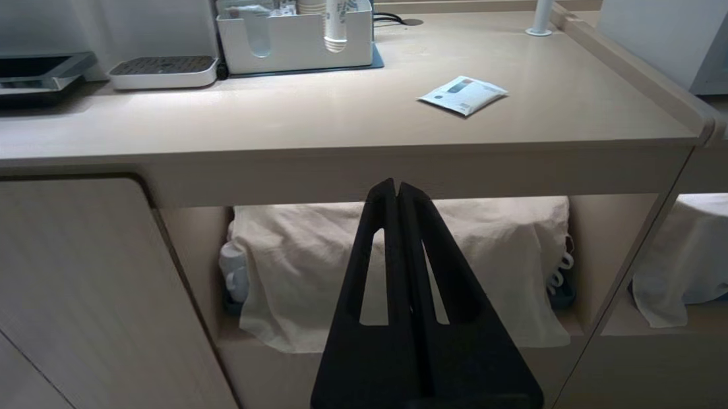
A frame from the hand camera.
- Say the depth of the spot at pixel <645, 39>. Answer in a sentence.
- That's 30.6 inches.
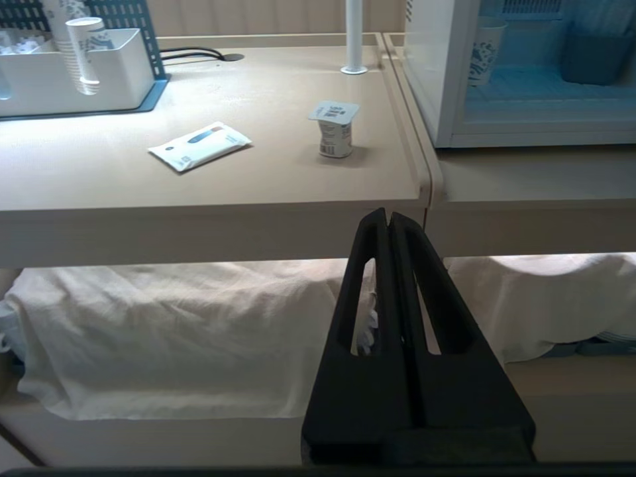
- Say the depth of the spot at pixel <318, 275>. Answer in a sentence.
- That's 32.6 inches.
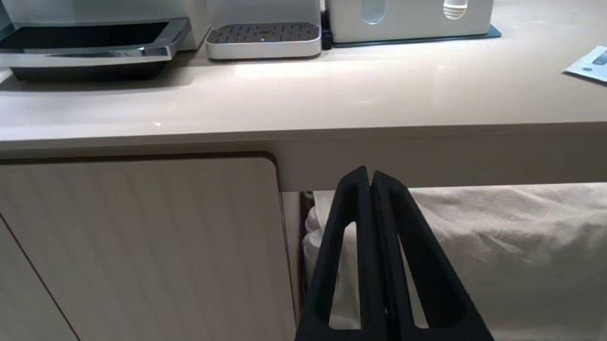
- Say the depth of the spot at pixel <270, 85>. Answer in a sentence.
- That's 28.4 inches.
